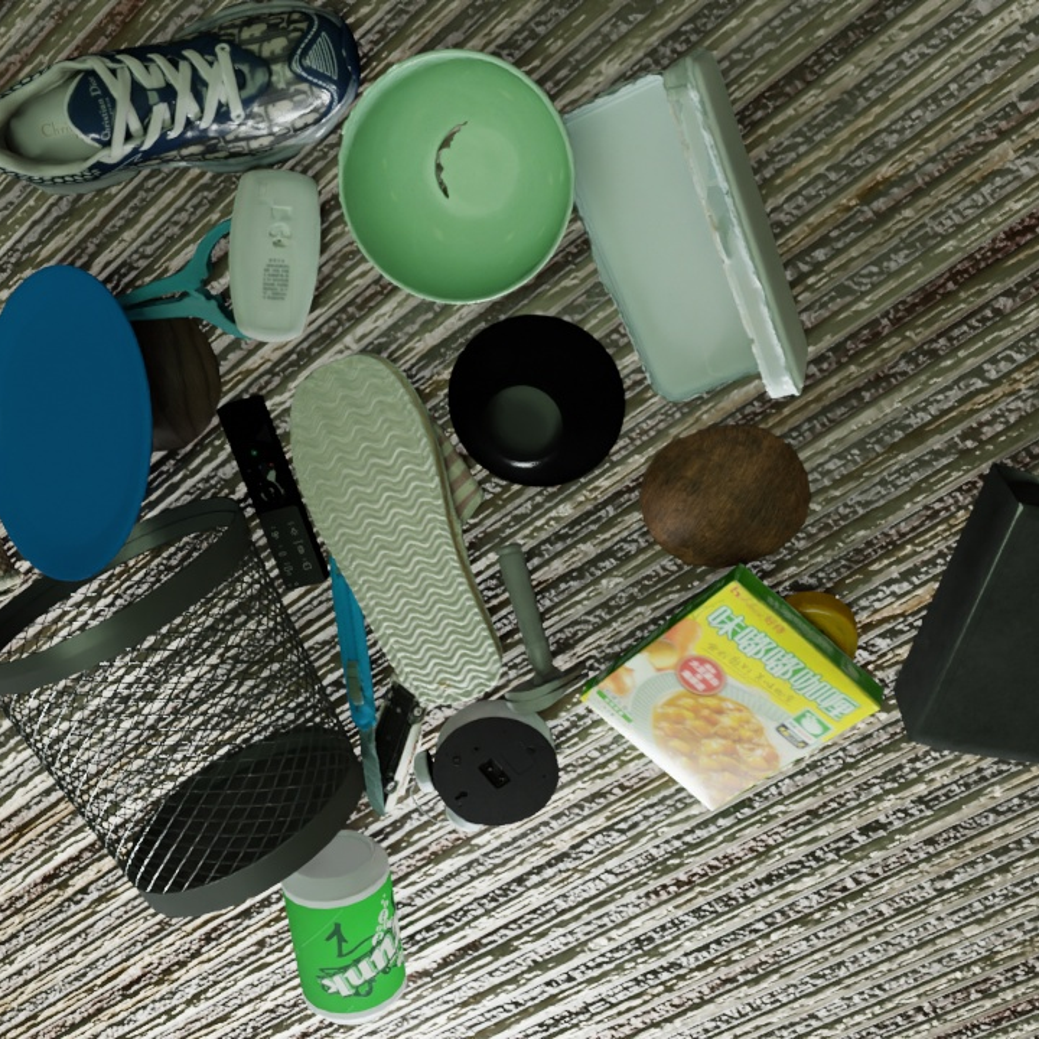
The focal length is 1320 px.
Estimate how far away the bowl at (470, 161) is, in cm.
83.1
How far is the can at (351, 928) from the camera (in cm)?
107.3
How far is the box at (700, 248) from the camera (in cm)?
80.4
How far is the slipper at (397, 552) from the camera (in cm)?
94.8
